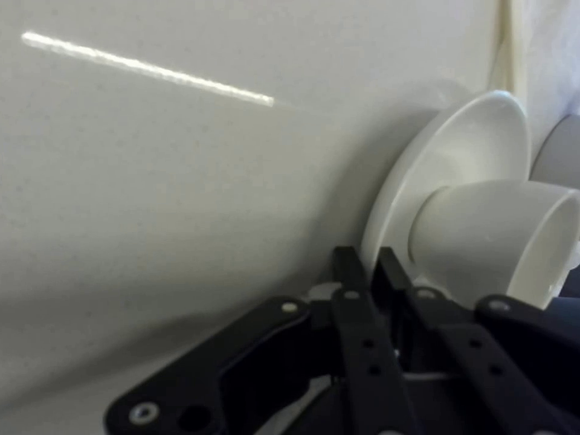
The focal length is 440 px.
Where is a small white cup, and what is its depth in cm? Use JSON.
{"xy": [498, 227], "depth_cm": 15.4}
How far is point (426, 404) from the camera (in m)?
0.088
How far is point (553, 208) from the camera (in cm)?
14.9
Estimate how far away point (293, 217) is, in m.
0.150
